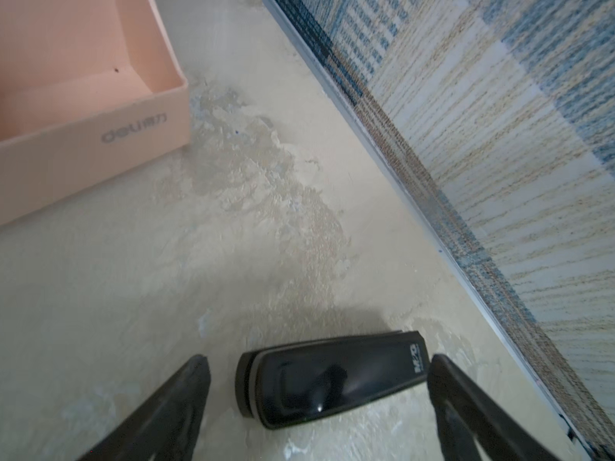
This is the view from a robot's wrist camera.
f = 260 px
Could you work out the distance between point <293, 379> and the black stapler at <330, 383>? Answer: Approximately 0.018m.
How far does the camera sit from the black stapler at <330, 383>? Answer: Approximately 0.119m.
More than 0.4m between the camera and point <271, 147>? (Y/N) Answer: N.
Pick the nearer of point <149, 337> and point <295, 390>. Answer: Point <295, 390>.
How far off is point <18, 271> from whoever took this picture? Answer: Approximately 0.126m.
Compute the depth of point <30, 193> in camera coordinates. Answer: Approximately 0.127m.
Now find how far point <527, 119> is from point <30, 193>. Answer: Approximately 0.304m.
